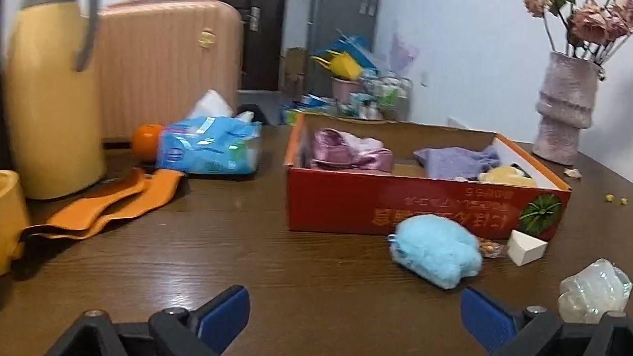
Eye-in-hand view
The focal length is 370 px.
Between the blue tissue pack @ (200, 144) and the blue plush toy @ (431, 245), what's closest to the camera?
blue plush toy

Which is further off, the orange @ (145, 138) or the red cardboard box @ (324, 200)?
orange

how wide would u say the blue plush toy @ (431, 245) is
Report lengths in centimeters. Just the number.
9

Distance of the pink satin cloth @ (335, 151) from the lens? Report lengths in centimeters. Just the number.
44

